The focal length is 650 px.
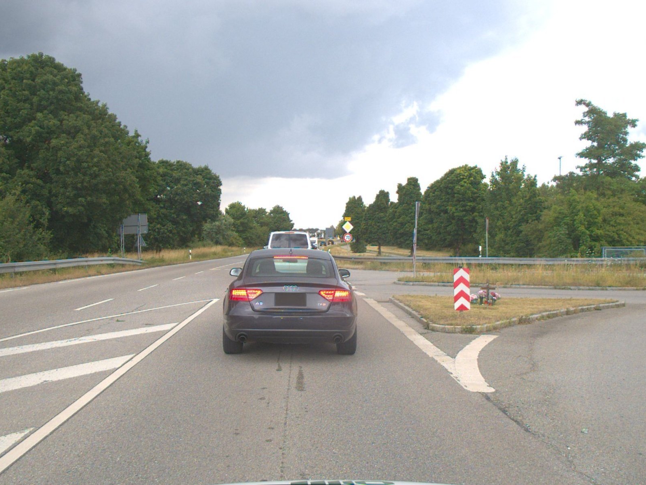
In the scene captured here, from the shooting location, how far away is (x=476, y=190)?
6453 cm

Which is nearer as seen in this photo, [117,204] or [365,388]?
[365,388]

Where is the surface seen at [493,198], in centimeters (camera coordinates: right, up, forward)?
(1502, 370, 5782)

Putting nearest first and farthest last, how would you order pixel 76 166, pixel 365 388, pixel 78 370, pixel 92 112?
pixel 365 388 < pixel 78 370 < pixel 76 166 < pixel 92 112

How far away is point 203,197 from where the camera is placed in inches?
2765

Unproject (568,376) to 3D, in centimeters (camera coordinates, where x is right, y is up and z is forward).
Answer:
(282, -147, 758)

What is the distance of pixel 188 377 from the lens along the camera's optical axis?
24.2ft

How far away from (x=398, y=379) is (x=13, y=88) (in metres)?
36.2

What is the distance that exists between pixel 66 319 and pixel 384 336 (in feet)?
20.8

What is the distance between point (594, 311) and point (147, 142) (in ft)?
143

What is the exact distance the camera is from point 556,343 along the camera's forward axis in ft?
33.1

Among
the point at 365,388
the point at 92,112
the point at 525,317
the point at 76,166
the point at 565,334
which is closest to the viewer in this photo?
the point at 365,388

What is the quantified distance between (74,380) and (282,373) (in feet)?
7.52

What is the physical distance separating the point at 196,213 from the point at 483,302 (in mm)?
58025

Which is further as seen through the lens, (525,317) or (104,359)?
(525,317)

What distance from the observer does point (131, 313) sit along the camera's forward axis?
545 inches

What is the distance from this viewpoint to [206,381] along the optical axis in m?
7.31

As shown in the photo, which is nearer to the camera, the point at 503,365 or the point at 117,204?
the point at 503,365

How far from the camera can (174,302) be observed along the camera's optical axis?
1646 cm

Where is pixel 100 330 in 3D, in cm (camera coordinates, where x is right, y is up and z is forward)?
(-381, -143, 1109)

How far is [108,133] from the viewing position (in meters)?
37.1

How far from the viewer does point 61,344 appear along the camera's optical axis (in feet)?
31.1

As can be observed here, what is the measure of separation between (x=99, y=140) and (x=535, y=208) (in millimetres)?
30643
